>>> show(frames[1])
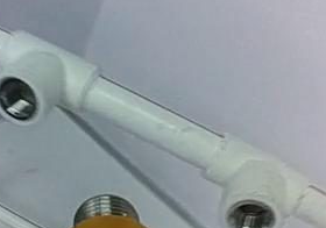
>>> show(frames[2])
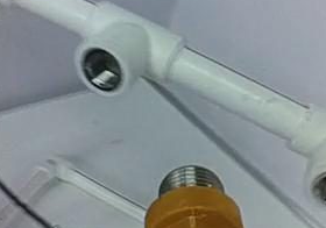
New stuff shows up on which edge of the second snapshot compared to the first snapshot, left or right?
left
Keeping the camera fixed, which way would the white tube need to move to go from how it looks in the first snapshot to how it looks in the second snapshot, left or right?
right
